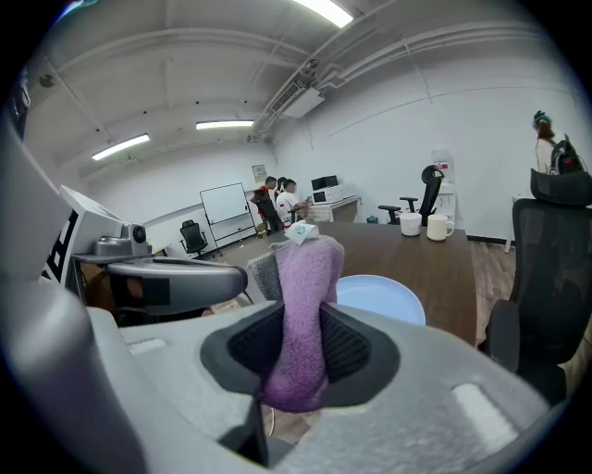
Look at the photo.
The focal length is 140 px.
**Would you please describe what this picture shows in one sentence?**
A fisheye view from a gripper shows a white-walled room with a brown table, office chairs, a whiteboard and several people in the background.

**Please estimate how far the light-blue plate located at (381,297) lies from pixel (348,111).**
About 355.6 cm.

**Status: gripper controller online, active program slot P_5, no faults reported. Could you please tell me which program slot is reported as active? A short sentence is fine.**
The active program slot is P_5.

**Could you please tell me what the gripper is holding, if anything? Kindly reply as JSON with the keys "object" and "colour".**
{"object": "cloth", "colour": "purple"}

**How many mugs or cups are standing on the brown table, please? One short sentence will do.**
There are two cups on the brown table.

